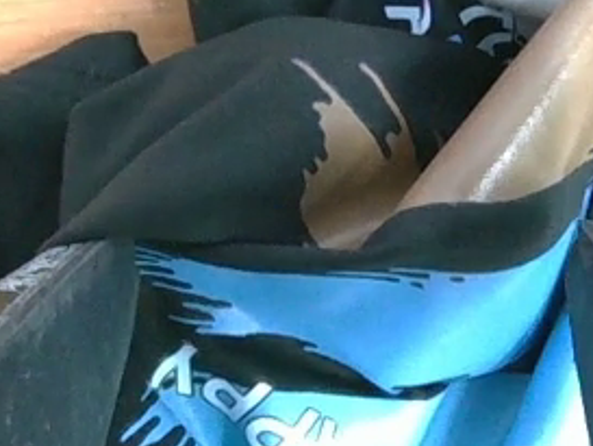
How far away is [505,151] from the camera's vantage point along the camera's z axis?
148mm

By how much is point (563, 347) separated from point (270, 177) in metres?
0.073

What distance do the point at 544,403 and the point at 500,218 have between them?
5.0 centimetres

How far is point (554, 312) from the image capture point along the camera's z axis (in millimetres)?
180

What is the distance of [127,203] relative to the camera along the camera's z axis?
0.462 ft

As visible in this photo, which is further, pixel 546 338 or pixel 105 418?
pixel 546 338

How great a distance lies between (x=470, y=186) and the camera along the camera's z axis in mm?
148

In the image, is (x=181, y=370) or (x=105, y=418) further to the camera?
(x=181, y=370)

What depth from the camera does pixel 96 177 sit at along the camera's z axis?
0.496 feet

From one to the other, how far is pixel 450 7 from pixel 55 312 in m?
0.091

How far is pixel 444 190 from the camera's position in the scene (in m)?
0.149

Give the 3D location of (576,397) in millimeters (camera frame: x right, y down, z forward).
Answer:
(54, 33, 181)

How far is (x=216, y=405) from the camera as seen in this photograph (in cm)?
16.5

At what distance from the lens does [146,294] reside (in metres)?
0.160

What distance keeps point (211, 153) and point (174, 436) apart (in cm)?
4.7

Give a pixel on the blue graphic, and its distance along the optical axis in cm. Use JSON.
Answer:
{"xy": [400, 329], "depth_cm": 16.4}

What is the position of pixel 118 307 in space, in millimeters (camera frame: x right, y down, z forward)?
(-26, 12, 143)
